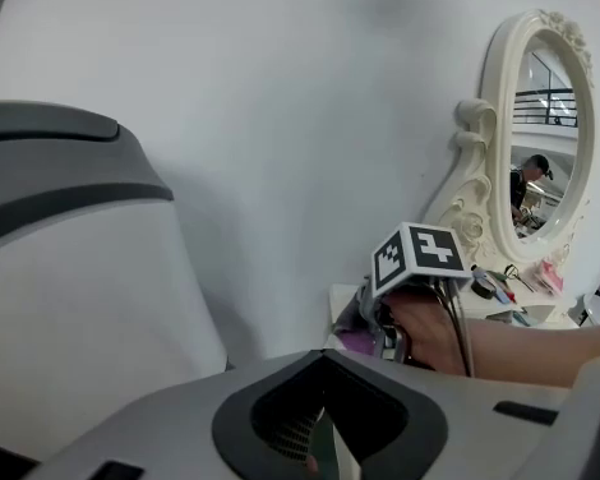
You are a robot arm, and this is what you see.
- Along the viewing direction, how far away is the point at (350, 369)? Roughly is fine. Reply in plain English.
- The camera is 75 millimeters from the point at (350, 369).
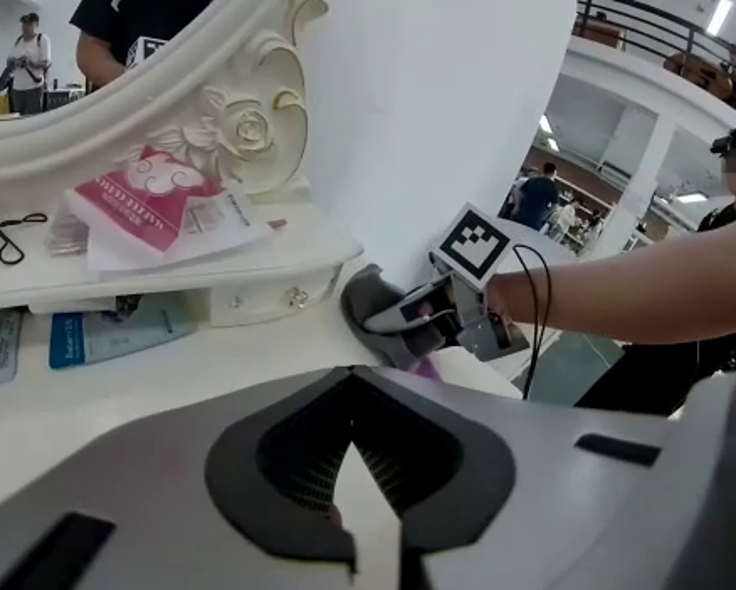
- Along the viewing direction, how far away is the point at (304, 323)? Roughly is fine. Reply in plain English.
- The camera is 310 millimeters from the point at (304, 323).
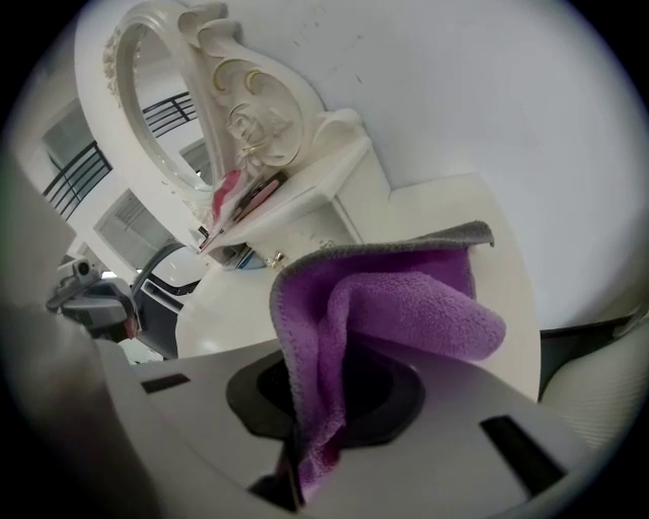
- Along the viewing direction, how far away is the point at (455, 203)? Roughly is fine. Reply in plain English.
- The camera is 130 millimeters from the point at (455, 203).
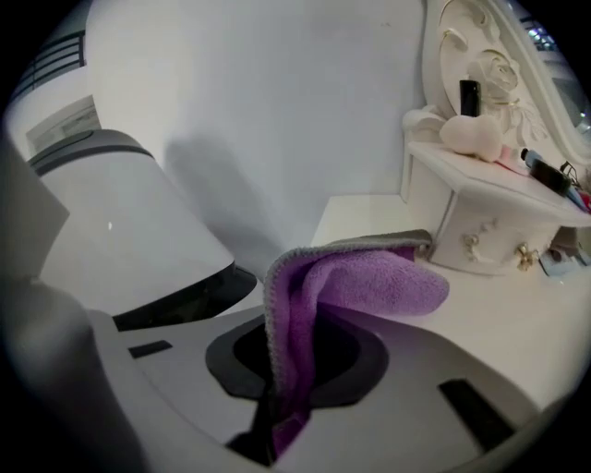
- Along the viewing direction, how far away is the point at (285, 221)? Roughly is fine. Reply in plain English.
- The camera is 320 millimeters from the point at (285, 221).
